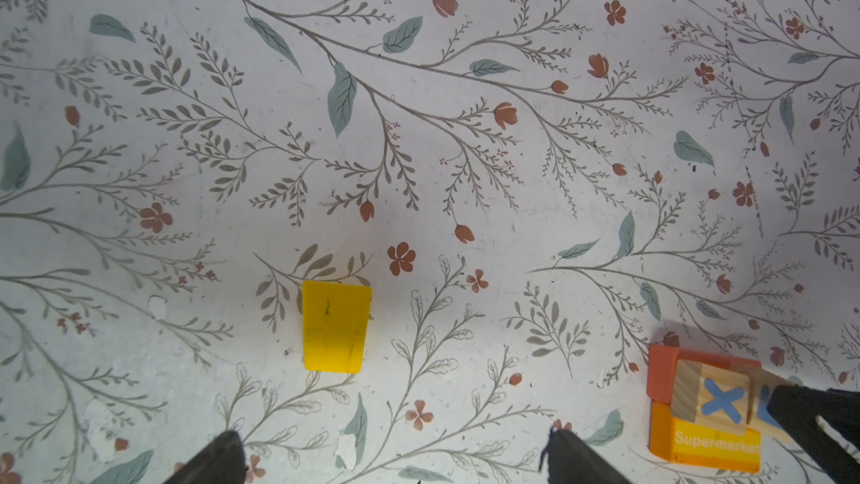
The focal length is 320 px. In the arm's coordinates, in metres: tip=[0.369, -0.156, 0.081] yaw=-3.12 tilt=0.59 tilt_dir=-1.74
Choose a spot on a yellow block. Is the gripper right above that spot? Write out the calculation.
Yellow block: at (335, 305)
Where the gripper would land: (378, 385)
Offset right in the image ≈ -0.021 m
Offset up in the image ≈ 0.039 m
Image right, in the arm's axes = (cos(yaw), sin(yaw)) = (cos(-3.12), sin(-3.12)) = (-1.000, -0.022)
Image up, in the arm's axes = (-sin(yaw), cos(yaw)) = (0.022, -1.000)
Move = offset right · image right + offset up · image up = -0.021 · (-1.000, -0.022) + 0.039 · (0.022, -1.000) = (0.022, -0.039) m
New position = tip + move = (0.369, -0.156) + (0.022, -0.039) = (0.391, -0.195) m
Distance to move = √(0.022² + (-0.039)²) = 0.045 m
Lined up (within 0.02 m)? 0.045 ≥ 0.02, so no
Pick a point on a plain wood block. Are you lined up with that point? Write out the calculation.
Plain wood block: at (709, 389)
Where the gripper would land: (378, 385)
Offset right in the image ≈ 0.168 m
Offset up in the image ≈ -0.002 m
Image right, in the arm's axes = (cos(yaw), sin(yaw)) = (cos(-3.12), sin(-3.12)) = (-1.000, -0.022)
Image up, in the arm's axes = (-sin(yaw), cos(yaw)) = (0.022, -1.000)
Move = offset right · image right + offset up · image up = 0.168 · (-1.000, -0.022) + (-0.002) · (0.022, -1.000) = (-0.168, -0.002) m
New position = tip + move = (0.369, -0.156) + (-0.168, -0.002) = (0.201, -0.158) m
Distance to move = √((-0.168)² + (-0.002)²) = 0.168 m
Lined up (within 0.02 m)? 0.168 ≥ 0.02, so no
